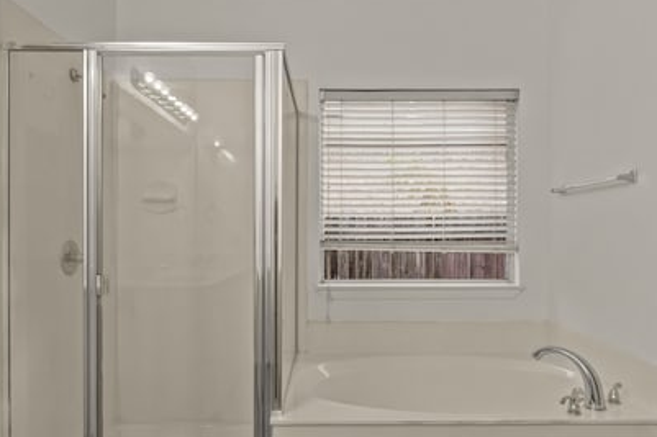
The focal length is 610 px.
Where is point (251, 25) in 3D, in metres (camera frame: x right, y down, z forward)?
(-0.39, -0.97, 3.11)

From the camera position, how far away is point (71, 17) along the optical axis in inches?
102

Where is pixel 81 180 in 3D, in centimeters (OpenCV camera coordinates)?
(-85, -13, 211)

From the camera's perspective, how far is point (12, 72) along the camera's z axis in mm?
2090

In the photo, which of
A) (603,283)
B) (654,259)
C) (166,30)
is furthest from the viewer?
(166,30)

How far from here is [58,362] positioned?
2.14 metres

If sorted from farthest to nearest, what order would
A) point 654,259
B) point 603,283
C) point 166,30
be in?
point 166,30 → point 603,283 → point 654,259

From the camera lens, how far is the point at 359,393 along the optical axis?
9.07 feet

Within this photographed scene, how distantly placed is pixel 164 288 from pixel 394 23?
1832 millimetres

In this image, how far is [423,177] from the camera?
125 inches

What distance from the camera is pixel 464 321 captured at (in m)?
3.09

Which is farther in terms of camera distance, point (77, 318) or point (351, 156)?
point (351, 156)

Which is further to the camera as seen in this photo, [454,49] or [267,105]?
[454,49]

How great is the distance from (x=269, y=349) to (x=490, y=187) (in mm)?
1614

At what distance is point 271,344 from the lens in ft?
6.89

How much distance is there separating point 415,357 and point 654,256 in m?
1.22

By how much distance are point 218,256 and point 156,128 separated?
484mm

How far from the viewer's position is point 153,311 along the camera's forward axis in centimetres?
211

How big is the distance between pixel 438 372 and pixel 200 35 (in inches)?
80.3

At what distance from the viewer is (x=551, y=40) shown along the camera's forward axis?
3067 mm

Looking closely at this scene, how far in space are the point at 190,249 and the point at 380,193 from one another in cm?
133

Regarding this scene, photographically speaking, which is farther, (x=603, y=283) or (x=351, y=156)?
(x=351, y=156)

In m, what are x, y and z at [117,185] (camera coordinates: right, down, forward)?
(-0.73, -0.11, 2.10)
